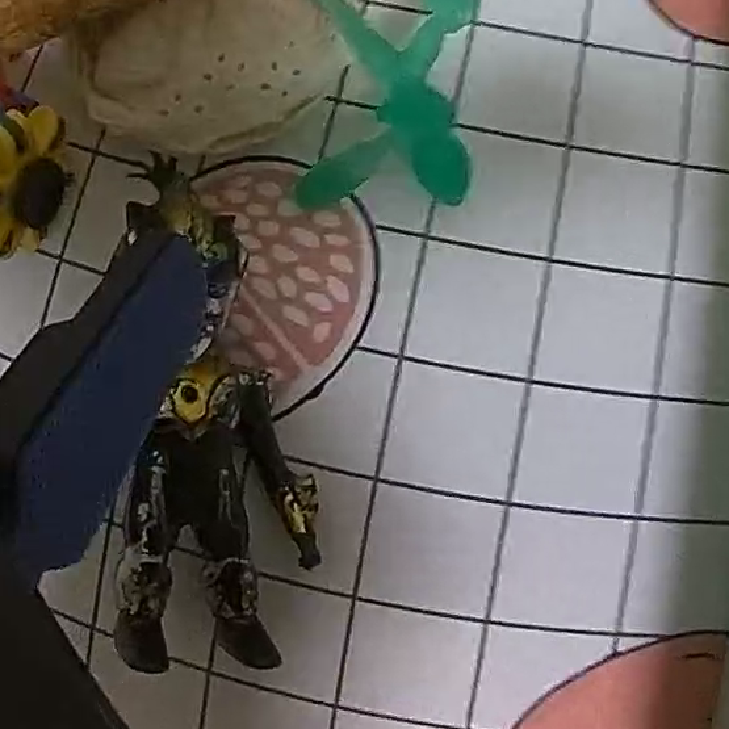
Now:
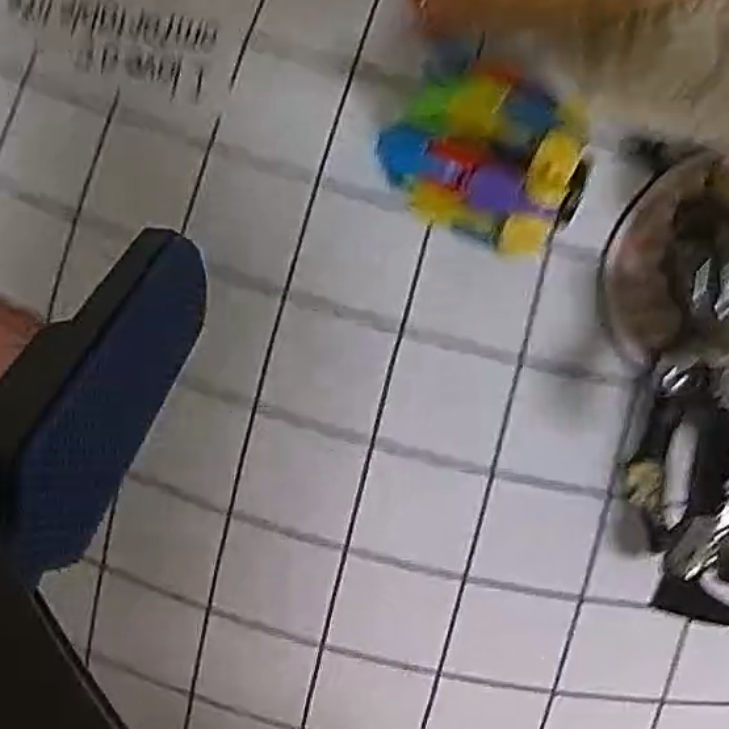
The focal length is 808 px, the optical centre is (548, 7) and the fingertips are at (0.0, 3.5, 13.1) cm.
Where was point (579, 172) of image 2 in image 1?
[40, 173]
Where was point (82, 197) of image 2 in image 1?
out of view
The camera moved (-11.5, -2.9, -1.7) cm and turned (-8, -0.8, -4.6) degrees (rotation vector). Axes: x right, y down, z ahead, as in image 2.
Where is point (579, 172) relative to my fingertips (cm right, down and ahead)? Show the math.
Same point in image 1: (40, 173)
Lens distortion: too large to triangulate
Depth ≈ 17.3 cm
Right of the camera = (x - centre x) × depth / focal length = (579 - 548) × 17.3 / 808 = 0.7 cm
Down from the camera = (y - centre y) × depth / focal length = (172 - 7) × 17.3 / 808 = 3.5 cm
From the fingertips = (right, down, depth) - fingertips = (0.7, 3.5, 17.3) - (0.0, 3.5, 13.1) = (0.7, 0.0, 4.2) cm
Is that point where the fingertips would close? no
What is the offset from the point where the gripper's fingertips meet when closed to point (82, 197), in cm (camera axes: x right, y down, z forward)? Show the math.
Same point in image 1: out of view, so can't triangulate
Depth ≈ 16.8 cm
Right of the camera ≈ -11.3 cm
Down from the camera ≈ 4.6 cm
From the fingertips = (right, down, depth) - fingertips = (-11.3, 4.6, 16.8) - (0.0, 3.5, 13.1) = (-11.3, 1.1, 3.7) cm
Is that point where the fingertips would close? no
